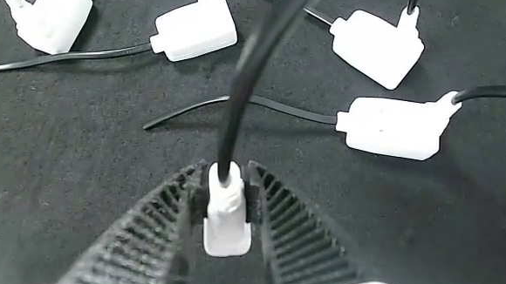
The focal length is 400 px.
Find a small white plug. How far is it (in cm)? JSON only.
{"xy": [228, 233], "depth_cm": 12.6}
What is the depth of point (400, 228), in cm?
22.3
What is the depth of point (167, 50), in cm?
26.1
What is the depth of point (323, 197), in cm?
23.2
